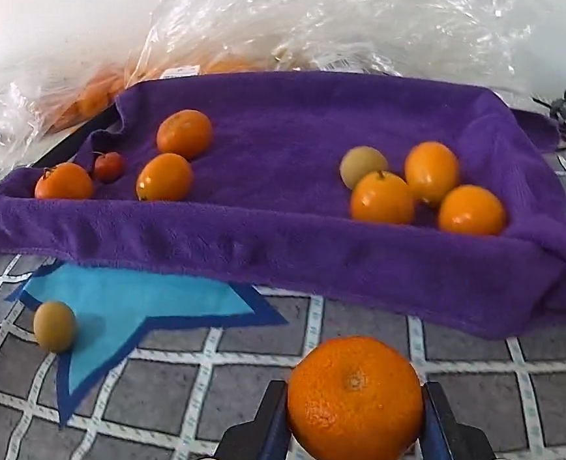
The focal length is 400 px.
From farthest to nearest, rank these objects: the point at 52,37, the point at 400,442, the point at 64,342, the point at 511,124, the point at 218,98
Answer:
the point at 52,37, the point at 218,98, the point at 511,124, the point at 64,342, the point at 400,442

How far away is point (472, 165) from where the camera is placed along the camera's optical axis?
245 millimetres

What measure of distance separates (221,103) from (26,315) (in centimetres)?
23.9

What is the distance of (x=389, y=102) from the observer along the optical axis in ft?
1.02

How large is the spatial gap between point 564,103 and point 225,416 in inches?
17.30

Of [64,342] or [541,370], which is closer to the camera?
[541,370]

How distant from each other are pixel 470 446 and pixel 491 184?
6.71 inches

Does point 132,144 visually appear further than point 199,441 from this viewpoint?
Yes

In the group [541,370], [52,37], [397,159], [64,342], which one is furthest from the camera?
[52,37]

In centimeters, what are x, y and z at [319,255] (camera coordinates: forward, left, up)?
(16.6, -1.5, -1.1)

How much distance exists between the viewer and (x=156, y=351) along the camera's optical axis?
16.4 cm

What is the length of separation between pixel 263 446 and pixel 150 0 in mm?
544

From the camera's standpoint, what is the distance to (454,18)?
336mm

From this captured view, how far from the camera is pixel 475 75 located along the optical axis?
0.36m

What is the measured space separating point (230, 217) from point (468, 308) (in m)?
0.11

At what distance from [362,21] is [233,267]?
31.7cm

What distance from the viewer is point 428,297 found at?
0.15 m

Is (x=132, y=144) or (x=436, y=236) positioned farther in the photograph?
(x=132, y=144)

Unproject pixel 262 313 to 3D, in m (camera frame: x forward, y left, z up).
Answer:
(0.174, 0.009, -0.036)

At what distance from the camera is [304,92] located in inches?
13.03

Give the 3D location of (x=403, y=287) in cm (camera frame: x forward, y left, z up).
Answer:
(15.8, -4.9, -2.3)

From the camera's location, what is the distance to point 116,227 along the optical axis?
19.5 cm

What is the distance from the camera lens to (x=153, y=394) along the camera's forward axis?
147 millimetres
